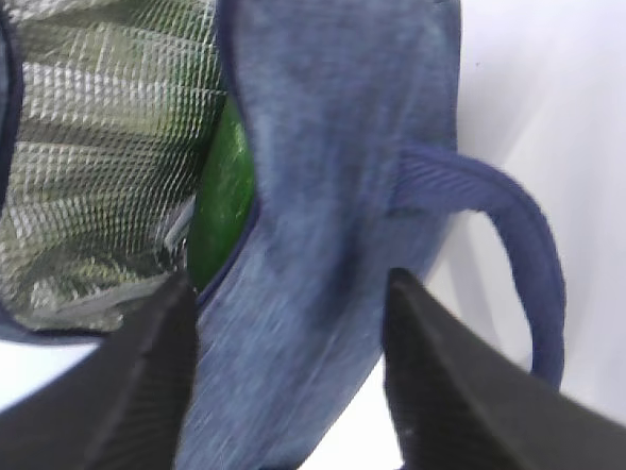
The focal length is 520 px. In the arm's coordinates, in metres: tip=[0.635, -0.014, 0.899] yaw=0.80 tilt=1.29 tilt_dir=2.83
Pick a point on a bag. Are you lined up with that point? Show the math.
Bag: pixel (110, 153)
Spot straight below the gripper: (609, 387)
Gap right in the image ≈ -0.108 m
Gap up in the image ≈ 0.110 m
Image right, in the arm's axes = (cos(yaw), sin(yaw)) = (cos(0.80), sin(0.80)) = (0.697, 0.717)
Image up, in the arm's axes = (-sin(yaw), cos(yaw)) = (-0.717, 0.697)
Move = gap right · image right + gap up · image up = -0.108 · (0.697, 0.717) + 0.110 · (-0.717, 0.697) = (-0.154, -0.001) m
Target = tip + move = (0.635, -0.014) + (-0.154, -0.001) = (0.481, -0.015) m
Distance to move = √((-0.154)² + (-0.001)²) = 0.154 m
Lined up (within 0.02 m)? 0.154 ≥ 0.02, so no
